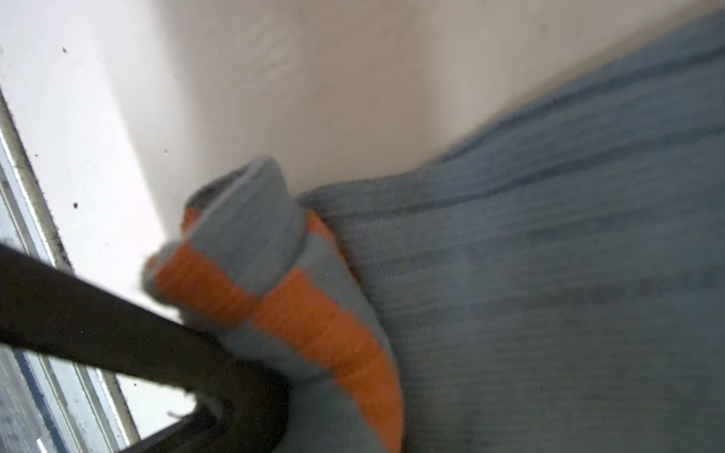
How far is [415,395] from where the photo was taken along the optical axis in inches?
3.51

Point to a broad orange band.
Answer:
(311, 326)

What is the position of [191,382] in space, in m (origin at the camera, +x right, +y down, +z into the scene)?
(-0.031, 0.027, 0.062)

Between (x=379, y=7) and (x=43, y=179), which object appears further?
(x=43, y=179)

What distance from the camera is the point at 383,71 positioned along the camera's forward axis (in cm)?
8.3

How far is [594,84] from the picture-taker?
0.07 m

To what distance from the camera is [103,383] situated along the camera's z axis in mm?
153

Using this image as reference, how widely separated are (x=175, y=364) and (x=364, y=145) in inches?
2.36

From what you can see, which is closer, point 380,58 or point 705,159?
point 705,159

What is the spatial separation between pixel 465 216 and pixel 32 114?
164mm

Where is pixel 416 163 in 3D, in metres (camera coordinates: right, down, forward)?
(0.012, -0.013, 0.084)

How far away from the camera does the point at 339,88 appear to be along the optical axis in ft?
0.29

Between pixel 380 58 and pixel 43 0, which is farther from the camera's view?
pixel 43 0

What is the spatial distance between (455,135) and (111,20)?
0.11 meters

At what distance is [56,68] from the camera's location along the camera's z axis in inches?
4.85

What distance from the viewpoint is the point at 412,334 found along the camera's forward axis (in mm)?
87

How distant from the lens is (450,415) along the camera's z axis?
8.6cm

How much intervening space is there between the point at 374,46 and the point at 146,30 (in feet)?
0.24
